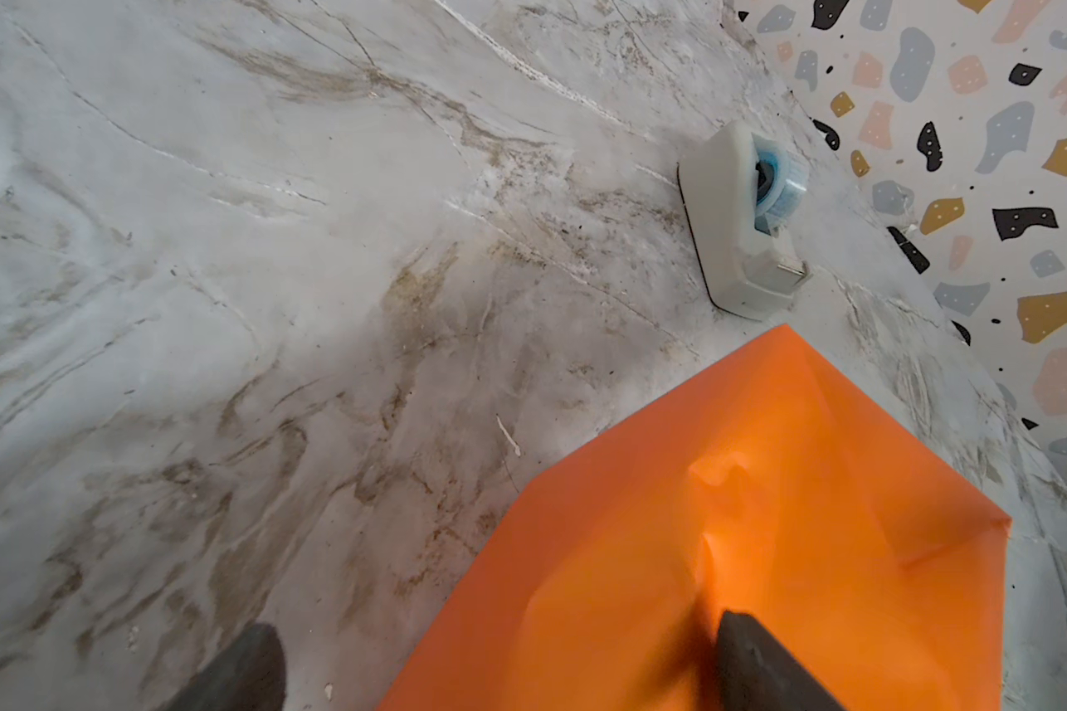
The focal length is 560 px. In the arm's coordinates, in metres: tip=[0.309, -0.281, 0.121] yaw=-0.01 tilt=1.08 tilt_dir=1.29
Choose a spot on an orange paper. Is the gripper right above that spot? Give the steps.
Orange paper: pixel (757, 496)
Spot straight below the gripper: (498, 649)
Error right in the picture ≈ 0.048 m
Error up in the picture ≈ 0.025 m
Picture right, in the arm's axes = (cos(yaw), sin(yaw)) = (cos(-0.01), sin(-0.01)) = (1.000, -0.010)
Picture up, in the arm's axes = (-sin(yaw), cos(yaw)) = (0.010, 1.000)
Move = error right × picture right + error up × picture up = 0.048 × (1.000, -0.010) + 0.025 × (0.010, 1.000) = (0.048, 0.025) m
Goal = tip + move = (0.309, -0.281) + (0.048, 0.025) = (0.357, -0.256) m
Distance to move = √(0.048² + 0.025²) = 0.054 m
Lined up (within 0.02 m)? 0.054 ≥ 0.02, so no
